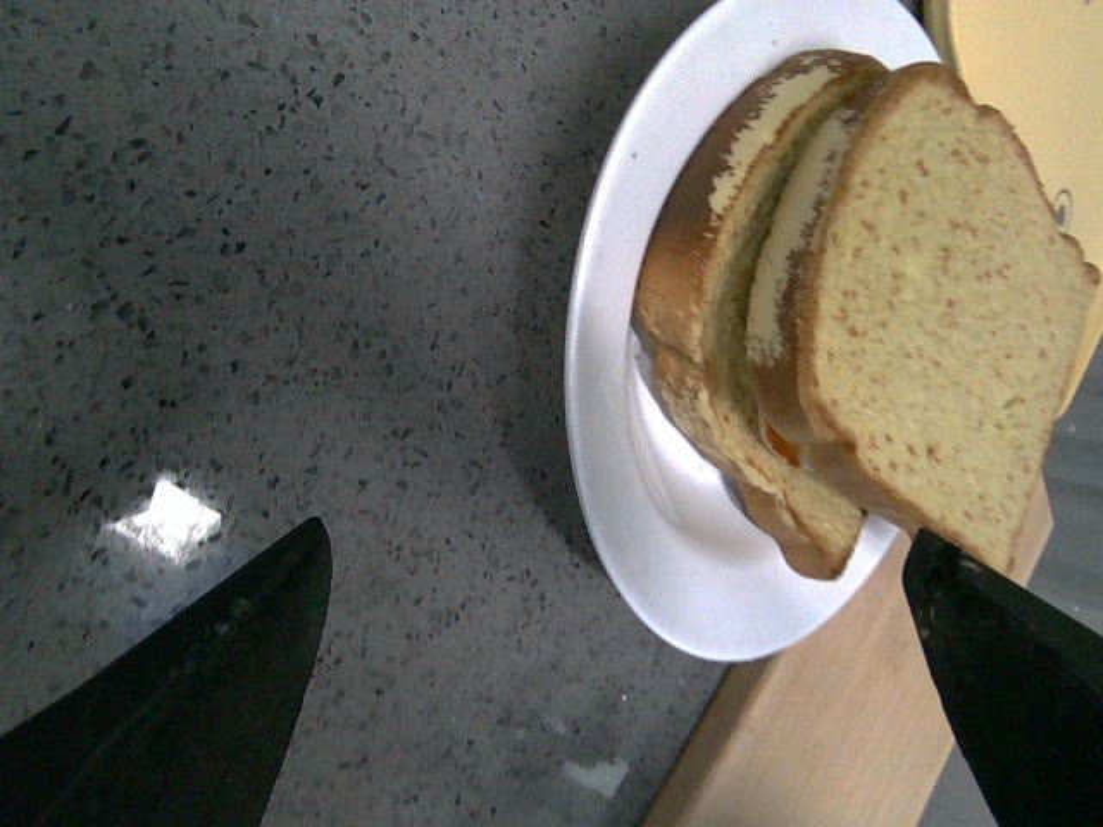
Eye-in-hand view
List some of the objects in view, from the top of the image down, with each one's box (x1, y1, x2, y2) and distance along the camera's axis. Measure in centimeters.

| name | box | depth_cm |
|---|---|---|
| white plate | [565, 0, 938, 662] | 18.6 |
| bread slice | [634, 50, 884, 579] | 16.2 |
| bread slice | [746, 64, 1100, 570] | 16.7 |
| wooden cutting board | [643, 484, 1053, 827] | 30.4 |

